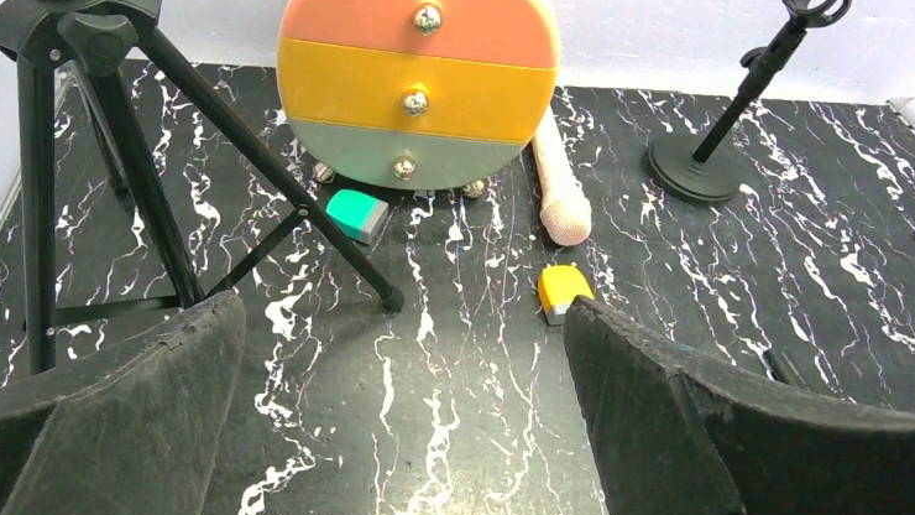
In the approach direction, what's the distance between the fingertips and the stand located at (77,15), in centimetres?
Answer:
Still 11.7 centimetres.
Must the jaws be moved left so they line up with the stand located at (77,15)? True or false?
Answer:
true
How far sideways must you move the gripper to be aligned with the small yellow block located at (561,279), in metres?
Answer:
It's 0.141 metres to the right.
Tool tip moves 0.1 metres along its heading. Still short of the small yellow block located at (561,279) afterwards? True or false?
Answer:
true
